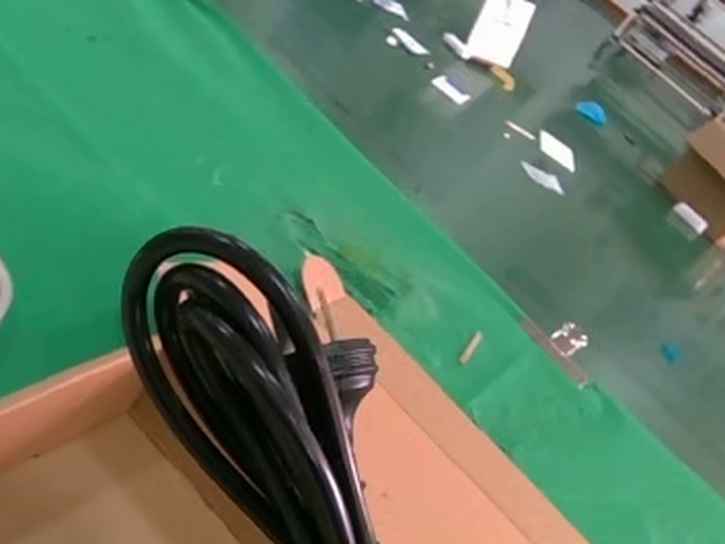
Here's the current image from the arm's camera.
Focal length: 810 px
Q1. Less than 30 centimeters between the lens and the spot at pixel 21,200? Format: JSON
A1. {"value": false}

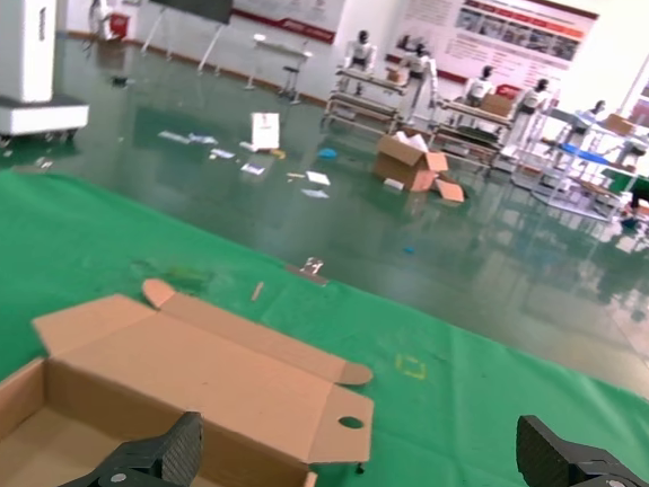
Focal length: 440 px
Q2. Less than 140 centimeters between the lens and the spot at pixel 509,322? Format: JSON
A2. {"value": false}

